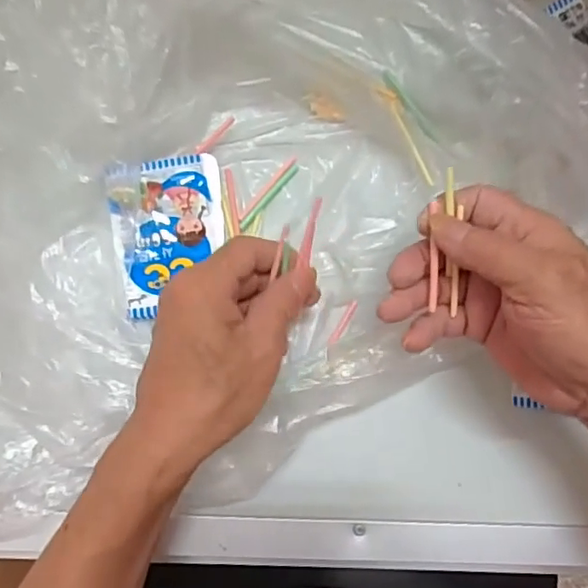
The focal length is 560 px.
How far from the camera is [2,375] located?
1.000 ft

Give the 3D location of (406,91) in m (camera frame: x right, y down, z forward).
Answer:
(0.081, -0.145, 0.403)

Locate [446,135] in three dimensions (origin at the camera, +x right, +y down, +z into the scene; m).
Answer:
(0.108, -0.112, 0.396)

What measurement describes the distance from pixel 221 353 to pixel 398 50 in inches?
10.64

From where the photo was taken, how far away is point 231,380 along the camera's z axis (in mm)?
275

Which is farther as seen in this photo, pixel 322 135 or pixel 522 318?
pixel 322 135

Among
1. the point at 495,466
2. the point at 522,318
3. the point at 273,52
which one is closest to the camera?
the point at 522,318

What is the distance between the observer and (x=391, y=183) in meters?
0.388

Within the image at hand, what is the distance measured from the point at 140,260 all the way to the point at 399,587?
308mm

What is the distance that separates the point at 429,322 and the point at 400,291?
2.4 cm

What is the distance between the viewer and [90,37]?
0.323m

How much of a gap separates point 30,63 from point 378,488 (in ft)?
1.096

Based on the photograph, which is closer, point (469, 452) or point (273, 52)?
point (469, 452)

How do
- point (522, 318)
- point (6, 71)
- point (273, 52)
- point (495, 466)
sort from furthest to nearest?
point (273, 52)
point (495, 466)
point (6, 71)
point (522, 318)

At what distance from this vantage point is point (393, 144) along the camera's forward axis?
38.3 cm

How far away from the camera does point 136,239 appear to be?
1.213ft

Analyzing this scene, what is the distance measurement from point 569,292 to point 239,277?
16.4cm

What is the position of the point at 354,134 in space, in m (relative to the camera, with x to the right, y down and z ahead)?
(0.042, -0.111, 0.391)

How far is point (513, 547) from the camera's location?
0.370 metres

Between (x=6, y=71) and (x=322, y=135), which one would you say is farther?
(x=322, y=135)

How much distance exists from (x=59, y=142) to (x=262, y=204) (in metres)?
0.133

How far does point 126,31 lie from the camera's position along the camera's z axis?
33.1 centimetres

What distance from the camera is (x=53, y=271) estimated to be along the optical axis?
1.157 ft
